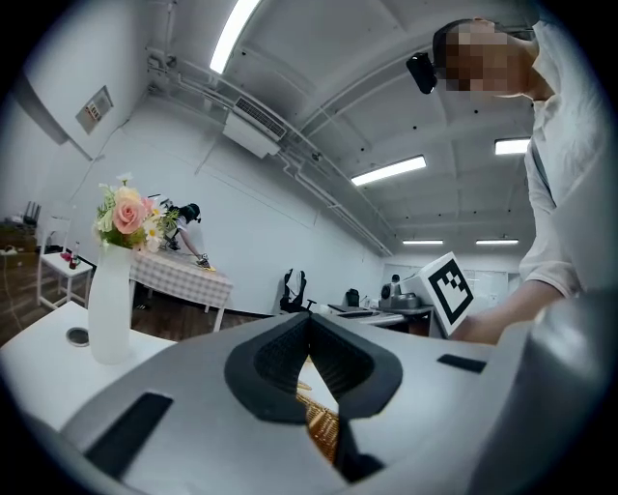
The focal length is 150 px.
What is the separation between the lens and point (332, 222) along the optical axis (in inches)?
148.75

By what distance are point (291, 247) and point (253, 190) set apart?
4.332 ft

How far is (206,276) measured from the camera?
4.030 ft

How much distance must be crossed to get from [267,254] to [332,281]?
6.423 ft

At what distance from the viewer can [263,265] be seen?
102.15 inches

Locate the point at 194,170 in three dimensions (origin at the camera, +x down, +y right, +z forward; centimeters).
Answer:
(-116.3, -176.9, 178.7)

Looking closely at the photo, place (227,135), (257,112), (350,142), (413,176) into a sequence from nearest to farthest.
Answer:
(257,112)
(227,135)
(350,142)
(413,176)

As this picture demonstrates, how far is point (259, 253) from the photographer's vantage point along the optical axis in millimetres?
2550

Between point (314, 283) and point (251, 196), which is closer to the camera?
point (251, 196)

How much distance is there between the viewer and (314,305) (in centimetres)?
329.7

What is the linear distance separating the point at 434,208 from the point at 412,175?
149.7 centimetres

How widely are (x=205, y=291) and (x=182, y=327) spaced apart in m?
0.70

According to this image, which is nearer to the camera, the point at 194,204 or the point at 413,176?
the point at 194,204

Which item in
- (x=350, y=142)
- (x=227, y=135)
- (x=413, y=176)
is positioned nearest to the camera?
(x=227, y=135)

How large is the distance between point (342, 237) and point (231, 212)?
288.9 centimetres

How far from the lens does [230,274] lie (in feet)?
7.28

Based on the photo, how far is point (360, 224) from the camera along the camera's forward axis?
3.63 meters

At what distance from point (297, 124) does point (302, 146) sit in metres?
0.46

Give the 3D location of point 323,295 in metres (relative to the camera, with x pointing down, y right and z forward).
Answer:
(1.266, 0.368, 3.570)

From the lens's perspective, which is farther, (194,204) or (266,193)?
(266,193)

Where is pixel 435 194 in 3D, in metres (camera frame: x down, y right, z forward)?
(-1.261, 3.153, 2.864)

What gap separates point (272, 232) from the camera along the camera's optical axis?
2.71m

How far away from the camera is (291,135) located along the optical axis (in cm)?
210.7
